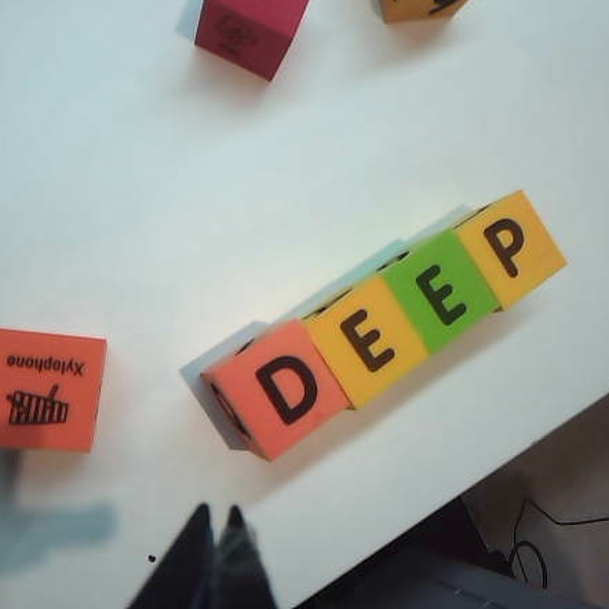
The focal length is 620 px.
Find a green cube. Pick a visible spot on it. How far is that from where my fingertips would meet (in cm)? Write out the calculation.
Where the fingertips would meet: at (216, 530), depth ≈ 9.5 cm
Green cube: at (438, 285), depth ≈ 33.2 cm
Forward = object depth - fingertip depth = 33.2 - 9.5 = 23.7 cm
Right of the fingertips ≈ 9.5 cm
Down from the fingertips ≈ -3.5 cm
Total distance = √(forward² + right² + down²) = √(23.7² + 9.5² + (-3.5)²) = 25.8 cm
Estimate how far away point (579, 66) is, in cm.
43.6
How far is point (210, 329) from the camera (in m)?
0.349
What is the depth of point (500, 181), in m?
0.408
